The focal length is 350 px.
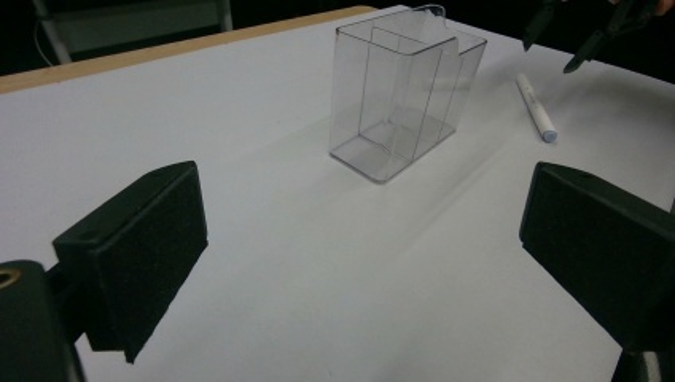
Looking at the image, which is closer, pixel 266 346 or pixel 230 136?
pixel 266 346

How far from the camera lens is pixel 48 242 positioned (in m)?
0.213

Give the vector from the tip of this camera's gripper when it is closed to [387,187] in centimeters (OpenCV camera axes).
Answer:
(3.0, -0.5, 16.2)

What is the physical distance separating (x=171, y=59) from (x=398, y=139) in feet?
1.112

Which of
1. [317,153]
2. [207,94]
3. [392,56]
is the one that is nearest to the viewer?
[392,56]

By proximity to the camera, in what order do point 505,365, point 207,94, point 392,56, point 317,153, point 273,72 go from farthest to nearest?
point 273,72 → point 207,94 → point 317,153 → point 392,56 → point 505,365

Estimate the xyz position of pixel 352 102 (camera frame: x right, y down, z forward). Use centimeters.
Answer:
(1.1, -6.4, 25.1)

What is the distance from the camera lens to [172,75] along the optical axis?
401mm

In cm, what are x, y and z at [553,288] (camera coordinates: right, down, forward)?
(13.2, 6.0, 21.0)

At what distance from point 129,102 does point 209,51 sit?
152mm

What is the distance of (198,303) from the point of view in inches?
7.47

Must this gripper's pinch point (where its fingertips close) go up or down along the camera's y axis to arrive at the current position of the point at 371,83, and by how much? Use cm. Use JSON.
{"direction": "up", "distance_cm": 7.4}

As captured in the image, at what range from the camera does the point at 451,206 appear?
0.856 feet

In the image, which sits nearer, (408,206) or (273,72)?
(408,206)

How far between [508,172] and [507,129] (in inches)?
3.08

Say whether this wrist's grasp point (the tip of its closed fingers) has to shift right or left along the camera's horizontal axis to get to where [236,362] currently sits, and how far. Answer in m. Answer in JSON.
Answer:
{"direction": "left", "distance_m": 0.059}

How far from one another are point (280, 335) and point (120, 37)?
1919 millimetres

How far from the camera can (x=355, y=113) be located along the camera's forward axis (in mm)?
255

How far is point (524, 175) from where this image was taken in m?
0.295

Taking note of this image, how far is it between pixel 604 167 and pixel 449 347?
249 millimetres

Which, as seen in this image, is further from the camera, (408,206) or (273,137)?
(273,137)

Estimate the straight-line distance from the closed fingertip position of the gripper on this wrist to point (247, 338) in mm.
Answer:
113

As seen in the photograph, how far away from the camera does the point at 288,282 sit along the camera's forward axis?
0.665ft

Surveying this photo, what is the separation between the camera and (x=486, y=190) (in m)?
0.277

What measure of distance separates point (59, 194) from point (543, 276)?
13.14 inches

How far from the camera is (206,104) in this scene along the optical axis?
0.356m

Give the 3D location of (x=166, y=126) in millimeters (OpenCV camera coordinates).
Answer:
(-159, -60, 319)
